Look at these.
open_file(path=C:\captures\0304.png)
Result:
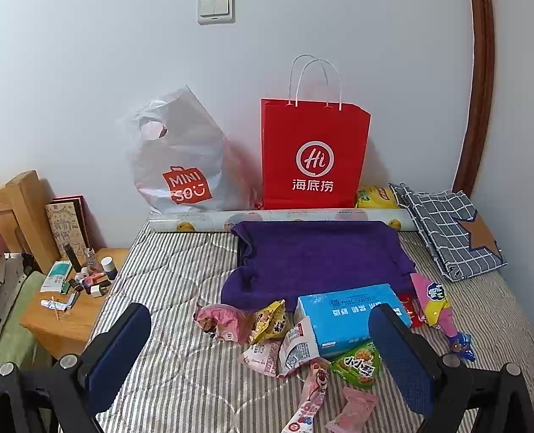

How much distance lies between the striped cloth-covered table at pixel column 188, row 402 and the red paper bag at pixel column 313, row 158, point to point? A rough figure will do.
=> Roughly 52 centimeters.
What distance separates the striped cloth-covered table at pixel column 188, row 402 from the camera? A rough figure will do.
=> Roughly 26 centimeters.
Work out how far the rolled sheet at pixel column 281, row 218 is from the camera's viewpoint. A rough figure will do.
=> Roughly 56 centimeters.
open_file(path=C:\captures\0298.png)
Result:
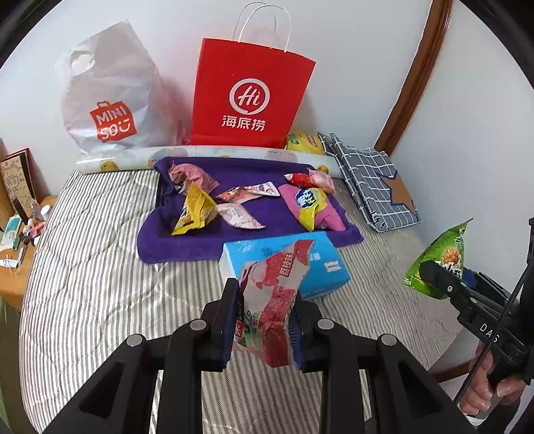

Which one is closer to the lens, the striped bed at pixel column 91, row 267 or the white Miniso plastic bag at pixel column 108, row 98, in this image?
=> The striped bed.
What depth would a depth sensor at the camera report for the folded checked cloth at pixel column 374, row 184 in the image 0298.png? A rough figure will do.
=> Roughly 54 centimeters.
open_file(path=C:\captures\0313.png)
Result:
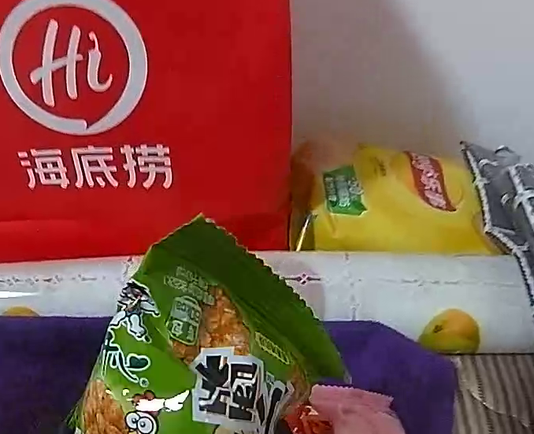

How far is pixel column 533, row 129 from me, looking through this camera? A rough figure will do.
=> Roughly 40 centimeters.
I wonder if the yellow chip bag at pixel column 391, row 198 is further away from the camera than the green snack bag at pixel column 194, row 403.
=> Yep.
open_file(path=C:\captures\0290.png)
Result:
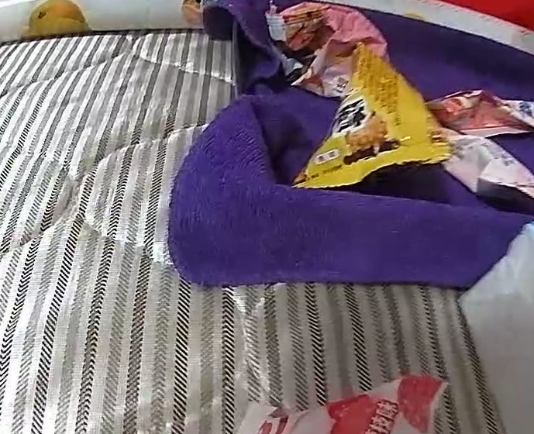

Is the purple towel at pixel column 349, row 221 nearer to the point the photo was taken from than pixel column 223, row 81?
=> Yep.
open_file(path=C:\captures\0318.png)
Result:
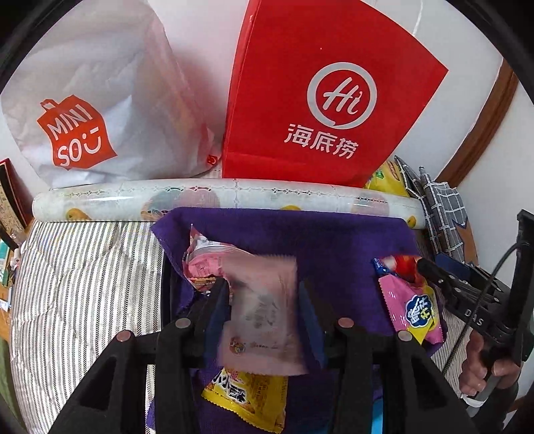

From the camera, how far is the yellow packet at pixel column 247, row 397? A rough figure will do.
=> Roughly 10 centimeters.
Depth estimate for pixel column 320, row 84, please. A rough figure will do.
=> Roughly 16 centimeters.
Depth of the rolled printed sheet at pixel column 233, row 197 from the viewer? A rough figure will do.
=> Roughly 20 centimeters.
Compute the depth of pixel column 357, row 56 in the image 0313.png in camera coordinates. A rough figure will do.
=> Roughly 36 centimeters.
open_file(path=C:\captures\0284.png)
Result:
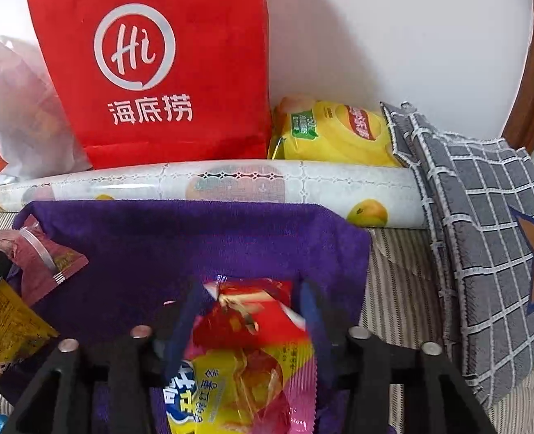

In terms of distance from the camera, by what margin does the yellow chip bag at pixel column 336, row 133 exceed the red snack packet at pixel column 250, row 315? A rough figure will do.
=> Roughly 12 centimeters.
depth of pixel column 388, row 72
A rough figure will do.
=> Roughly 28 centimeters.
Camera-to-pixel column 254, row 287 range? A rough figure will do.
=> Roughly 15 centimeters.
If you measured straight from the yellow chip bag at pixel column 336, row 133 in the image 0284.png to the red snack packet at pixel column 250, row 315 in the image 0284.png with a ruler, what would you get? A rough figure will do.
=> Roughly 21 centimeters.
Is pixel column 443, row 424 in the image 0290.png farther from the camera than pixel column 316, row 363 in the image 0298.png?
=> Yep.
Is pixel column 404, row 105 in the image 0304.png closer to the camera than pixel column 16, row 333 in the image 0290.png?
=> Nope.
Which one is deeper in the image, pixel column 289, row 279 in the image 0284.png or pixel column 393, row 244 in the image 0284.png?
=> Pixel column 393, row 244 in the image 0284.png.
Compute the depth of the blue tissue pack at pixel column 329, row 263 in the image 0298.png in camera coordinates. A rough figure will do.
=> Roughly 27 centimeters.
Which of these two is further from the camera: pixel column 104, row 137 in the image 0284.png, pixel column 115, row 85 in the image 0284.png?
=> Pixel column 104, row 137 in the image 0284.png.
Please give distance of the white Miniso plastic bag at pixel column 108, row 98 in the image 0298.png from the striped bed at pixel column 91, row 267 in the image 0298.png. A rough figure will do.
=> Roughly 29 centimeters.
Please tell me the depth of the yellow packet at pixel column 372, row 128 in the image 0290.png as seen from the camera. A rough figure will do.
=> Roughly 19 centimeters.
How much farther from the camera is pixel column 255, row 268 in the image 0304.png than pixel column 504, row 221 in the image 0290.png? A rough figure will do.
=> 31 centimeters.
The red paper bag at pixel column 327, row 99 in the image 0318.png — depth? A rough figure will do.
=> Roughly 18 centimeters.
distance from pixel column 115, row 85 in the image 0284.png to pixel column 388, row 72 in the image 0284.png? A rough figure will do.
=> Roughly 33 centimeters.
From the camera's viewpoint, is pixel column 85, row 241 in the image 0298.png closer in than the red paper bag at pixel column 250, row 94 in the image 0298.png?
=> Yep.
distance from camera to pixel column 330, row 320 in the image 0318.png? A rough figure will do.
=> Roughly 8 centimeters.
